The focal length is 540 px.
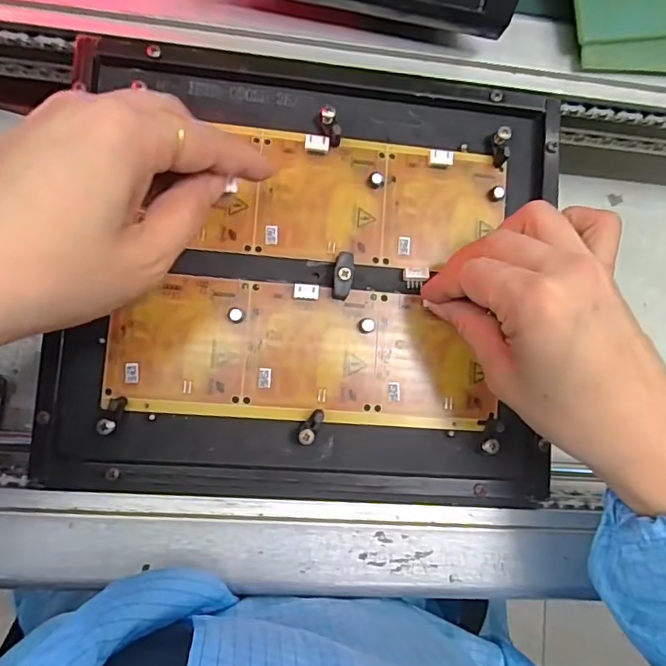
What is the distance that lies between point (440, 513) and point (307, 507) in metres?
0.073

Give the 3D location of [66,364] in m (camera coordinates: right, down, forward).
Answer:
(-0.135, 0.016, 0.272)

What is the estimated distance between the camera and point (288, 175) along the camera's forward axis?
0.979ft

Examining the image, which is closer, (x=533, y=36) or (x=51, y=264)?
(x=51, y=264)

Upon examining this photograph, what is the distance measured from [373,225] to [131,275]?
0.506 ft

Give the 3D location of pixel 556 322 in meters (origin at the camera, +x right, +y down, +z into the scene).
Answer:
(0.088, -0.004, 0.210)

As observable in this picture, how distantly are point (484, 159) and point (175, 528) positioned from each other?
0.264 metres

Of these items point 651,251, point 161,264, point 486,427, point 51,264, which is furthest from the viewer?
point 651,251

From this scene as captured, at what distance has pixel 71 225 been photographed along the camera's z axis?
167mm

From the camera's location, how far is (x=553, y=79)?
31.5 cm

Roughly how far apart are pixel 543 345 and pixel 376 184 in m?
0.138

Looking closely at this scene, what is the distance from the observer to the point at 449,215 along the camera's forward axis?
30.8 centimetres

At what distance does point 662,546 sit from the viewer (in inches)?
8.20

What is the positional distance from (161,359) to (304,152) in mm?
138

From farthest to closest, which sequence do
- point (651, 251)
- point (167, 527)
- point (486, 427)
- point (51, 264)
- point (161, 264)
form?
point (651, 251) > point (486, 427) > point (167, 527) > point (161, 264) > point (51, 264)

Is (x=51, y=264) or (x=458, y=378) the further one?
(x=458, y=378)

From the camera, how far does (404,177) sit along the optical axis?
1.006 feet

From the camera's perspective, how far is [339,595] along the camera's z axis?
0.280 meters

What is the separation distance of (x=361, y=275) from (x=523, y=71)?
15.5 centimetres

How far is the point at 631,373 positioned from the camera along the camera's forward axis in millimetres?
214

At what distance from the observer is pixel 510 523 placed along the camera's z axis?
0.969ft

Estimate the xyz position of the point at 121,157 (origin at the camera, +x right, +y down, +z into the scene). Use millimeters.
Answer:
(-68, -56, 171)
